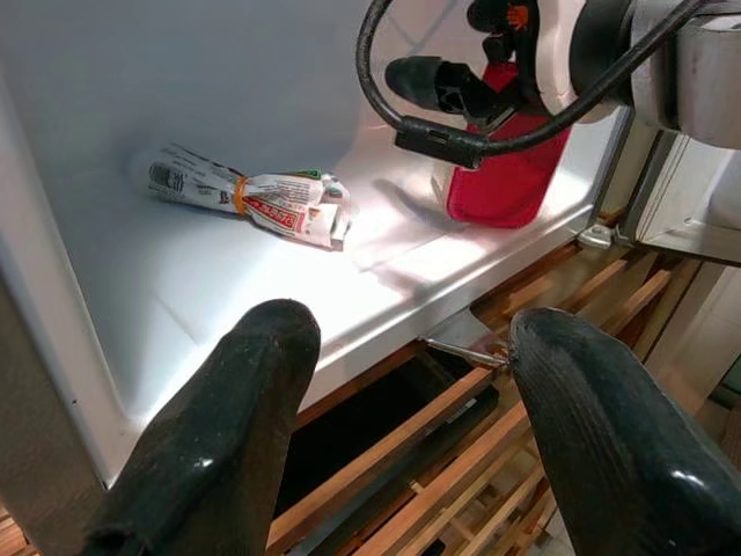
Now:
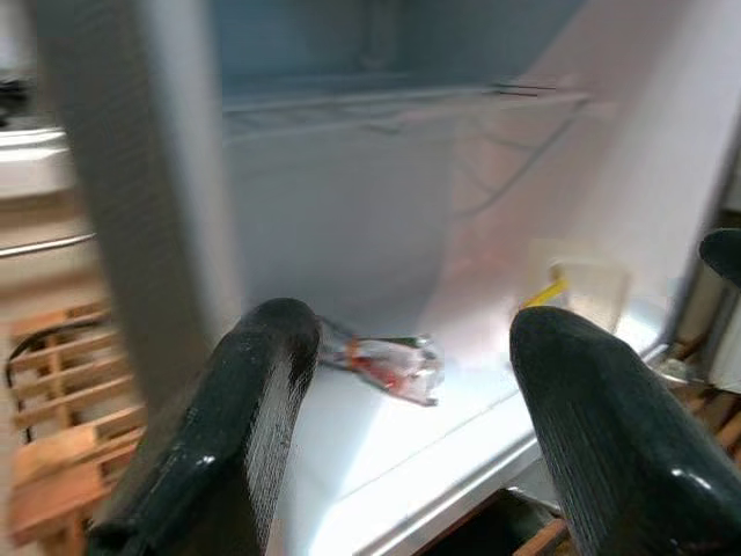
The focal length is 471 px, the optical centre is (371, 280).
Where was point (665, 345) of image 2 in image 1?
[591, 205]
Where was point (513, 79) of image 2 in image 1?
out of view
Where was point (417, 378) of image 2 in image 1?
[318, 213]
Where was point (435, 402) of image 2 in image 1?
[341, 245]
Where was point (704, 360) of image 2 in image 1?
[629, 220]
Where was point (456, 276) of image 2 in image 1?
[371, 138]
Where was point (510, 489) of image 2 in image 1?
[427, 341]
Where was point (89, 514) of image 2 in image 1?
out of view
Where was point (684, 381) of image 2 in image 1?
[608, 243]
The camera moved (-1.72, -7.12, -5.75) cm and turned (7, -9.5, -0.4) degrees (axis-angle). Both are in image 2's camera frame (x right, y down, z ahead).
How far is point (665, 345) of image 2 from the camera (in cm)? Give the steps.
Match in image 1: (591, 205)
Lens distortion: small
With the camera's turn undone = (591, 205) rotated by (-7, 9.5, 0.4) degrees = (692, 261)
Shift in y = 261 − 345 = -84 px
Pixels from centre = 261 − 280 = -19 px
Depth = (focal length × move down − pixels from centre × move ahead) / shift = (471 × (-7.12) − (-19) × (-5.75)) / (-84) = (-3353.52 − 109.25) / (-84) = -3462.77 / (-84) = 41.2 cm
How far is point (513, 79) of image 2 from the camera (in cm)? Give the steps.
Match in image 1: out of view, so can't triangulate
Depth ≈ 43.8 cm
